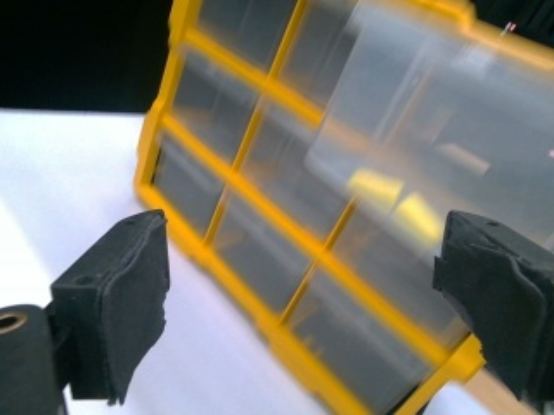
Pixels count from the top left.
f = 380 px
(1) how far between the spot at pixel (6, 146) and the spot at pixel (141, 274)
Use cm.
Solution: Approximately 49.2 cm.
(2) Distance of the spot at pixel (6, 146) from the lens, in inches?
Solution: The spot at pixel (6, 146) sits about 17.9 in away.
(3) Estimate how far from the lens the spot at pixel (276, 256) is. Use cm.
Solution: I'd say 34.9 cm.
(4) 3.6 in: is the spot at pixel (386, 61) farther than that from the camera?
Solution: yes
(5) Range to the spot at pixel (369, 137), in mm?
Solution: About 247 mm from the camera.
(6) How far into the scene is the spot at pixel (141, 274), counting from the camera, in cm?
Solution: The depth is 7.8 cm.
